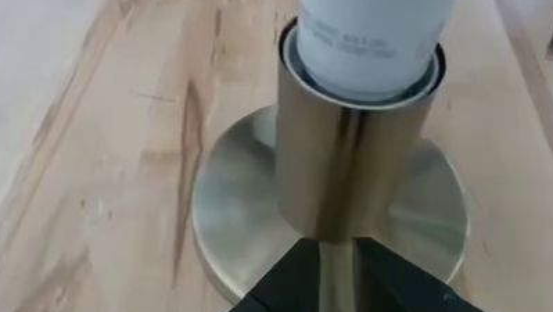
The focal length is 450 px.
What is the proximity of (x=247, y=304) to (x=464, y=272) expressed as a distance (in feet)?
0.372

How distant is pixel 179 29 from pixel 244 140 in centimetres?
9.4

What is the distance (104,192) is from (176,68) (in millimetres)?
74

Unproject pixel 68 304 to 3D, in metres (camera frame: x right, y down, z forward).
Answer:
(-0.068, 0.049, 0.147)

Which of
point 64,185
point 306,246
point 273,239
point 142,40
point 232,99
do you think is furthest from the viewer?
point 142,40

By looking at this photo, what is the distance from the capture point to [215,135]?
7.63 inches

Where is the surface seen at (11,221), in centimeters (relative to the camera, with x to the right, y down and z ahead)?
(-9.6, 2.4, 16.6)

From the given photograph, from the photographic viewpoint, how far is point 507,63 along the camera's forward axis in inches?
9.01

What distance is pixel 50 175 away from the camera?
0.179m

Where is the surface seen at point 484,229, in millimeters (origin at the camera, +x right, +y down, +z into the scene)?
(80, 28, 166)

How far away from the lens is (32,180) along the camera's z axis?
0.177 m

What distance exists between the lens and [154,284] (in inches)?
5.95

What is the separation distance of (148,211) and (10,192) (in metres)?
0.054

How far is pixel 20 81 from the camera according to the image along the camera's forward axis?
21.2 cm

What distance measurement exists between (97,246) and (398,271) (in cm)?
11.6

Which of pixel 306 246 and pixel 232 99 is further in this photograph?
pixel 232 99

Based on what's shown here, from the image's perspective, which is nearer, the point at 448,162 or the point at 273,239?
the point at 273,239

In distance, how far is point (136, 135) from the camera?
193 mm

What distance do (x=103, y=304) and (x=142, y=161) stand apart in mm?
60

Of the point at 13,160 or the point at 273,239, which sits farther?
the point at 13,160

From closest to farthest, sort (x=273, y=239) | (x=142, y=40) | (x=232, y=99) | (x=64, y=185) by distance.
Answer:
1. (x=273, y=239)
2. (x=64, y=185)
3. (x=232, y=99)
4. (x=142, y=40)

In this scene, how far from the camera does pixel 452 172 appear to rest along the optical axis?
17.6 cm

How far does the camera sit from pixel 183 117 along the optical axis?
7.88 inches
